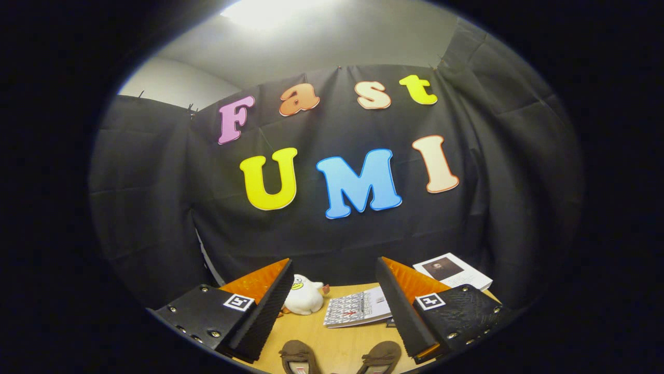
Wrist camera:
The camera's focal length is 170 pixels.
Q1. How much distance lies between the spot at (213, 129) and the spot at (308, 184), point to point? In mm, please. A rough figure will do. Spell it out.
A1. eight hundred thirty-nine millimetres

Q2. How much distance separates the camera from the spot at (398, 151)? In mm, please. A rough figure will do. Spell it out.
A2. six hundred seventy-three millimetres

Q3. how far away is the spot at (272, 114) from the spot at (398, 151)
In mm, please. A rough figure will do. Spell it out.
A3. seven hundred three millimetres

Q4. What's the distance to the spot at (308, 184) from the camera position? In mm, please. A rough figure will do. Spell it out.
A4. seven hundred fifty-six millimetres

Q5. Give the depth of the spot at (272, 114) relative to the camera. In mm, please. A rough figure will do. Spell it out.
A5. eight hundred one millimetres

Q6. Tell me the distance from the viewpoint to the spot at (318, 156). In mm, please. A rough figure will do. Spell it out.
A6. seven hundred forty-eight millimetres

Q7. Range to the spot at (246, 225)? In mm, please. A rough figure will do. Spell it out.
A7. eight hundred millimetres

